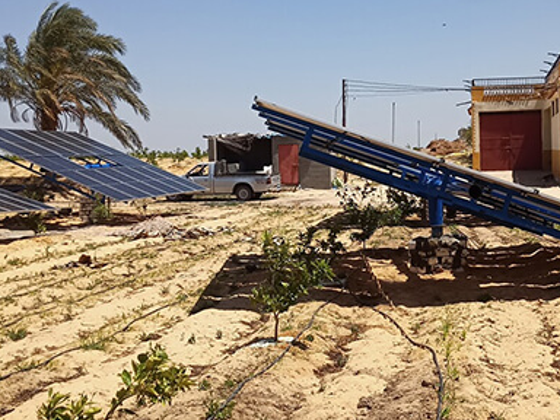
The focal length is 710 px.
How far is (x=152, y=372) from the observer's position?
465cm

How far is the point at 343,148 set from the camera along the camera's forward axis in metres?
12.1

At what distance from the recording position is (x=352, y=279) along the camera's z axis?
1135 centimetres

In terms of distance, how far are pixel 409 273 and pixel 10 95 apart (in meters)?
21.7

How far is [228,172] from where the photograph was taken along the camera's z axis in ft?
103

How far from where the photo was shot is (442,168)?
421 inches

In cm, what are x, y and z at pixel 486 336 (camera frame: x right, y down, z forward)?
(230, 141, 781)

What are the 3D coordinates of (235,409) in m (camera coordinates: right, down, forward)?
(-0.35, 1.58, 5.70)

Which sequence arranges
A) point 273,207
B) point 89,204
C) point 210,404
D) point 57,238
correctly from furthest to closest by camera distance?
point 273,207, point 89,204, point 57,238, point 210,404

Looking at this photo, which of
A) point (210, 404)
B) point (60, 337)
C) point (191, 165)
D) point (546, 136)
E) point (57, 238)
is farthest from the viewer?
point (191, 165)

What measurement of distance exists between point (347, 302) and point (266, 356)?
9.60ft

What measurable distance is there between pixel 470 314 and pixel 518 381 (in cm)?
244

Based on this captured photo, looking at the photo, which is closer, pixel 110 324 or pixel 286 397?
pixel 286 397

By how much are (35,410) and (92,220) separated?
14.9 m

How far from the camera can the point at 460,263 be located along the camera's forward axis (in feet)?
37.0

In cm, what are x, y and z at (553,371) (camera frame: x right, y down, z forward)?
(260, 153, 662)

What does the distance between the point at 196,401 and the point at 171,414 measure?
31 centimetres

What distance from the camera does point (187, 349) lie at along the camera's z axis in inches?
301

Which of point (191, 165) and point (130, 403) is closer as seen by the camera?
point (130, 403)

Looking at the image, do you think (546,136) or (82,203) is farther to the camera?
(546,136)

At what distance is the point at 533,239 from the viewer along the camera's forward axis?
49.2ft

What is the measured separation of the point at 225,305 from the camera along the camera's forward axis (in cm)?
968

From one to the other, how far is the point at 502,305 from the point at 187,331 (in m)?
4.11
